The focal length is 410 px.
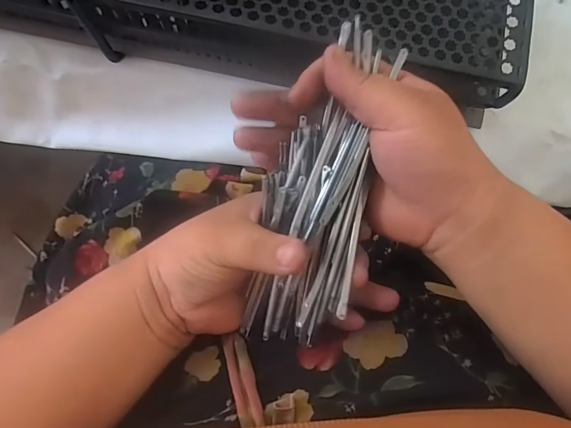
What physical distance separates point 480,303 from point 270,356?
0.129m

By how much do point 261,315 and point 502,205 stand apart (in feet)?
0.504

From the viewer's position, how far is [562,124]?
13.37 inches

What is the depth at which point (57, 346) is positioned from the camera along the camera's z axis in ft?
0.758

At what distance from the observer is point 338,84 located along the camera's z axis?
20.9 cm

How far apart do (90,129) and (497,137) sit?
0.371m

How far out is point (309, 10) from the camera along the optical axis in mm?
279

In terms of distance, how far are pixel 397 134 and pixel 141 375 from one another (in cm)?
19.9

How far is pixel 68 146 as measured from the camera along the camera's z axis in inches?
15.96

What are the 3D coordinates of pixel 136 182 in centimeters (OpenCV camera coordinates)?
(-13.5, -2.9, 38.8)

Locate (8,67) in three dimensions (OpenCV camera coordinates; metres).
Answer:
(-0.236, -0.126, 0.369)

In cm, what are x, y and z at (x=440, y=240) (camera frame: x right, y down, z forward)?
(8.7, 1.5, 22.1)

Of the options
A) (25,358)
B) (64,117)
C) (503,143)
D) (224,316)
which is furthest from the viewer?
(64,117)

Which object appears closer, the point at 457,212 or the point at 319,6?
the point at 457,212

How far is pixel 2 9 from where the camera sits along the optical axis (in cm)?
34.0

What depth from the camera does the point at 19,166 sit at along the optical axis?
85.5cm

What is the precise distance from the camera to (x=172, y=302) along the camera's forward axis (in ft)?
0.817

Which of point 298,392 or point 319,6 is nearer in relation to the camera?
point 298,392

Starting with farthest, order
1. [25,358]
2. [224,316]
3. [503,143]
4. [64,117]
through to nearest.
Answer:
[64,117] → [503,143] → [224,316] → [25,358]

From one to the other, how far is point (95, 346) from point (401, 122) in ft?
0.668

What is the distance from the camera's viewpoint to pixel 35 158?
0.864m

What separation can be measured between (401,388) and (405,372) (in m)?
0.013
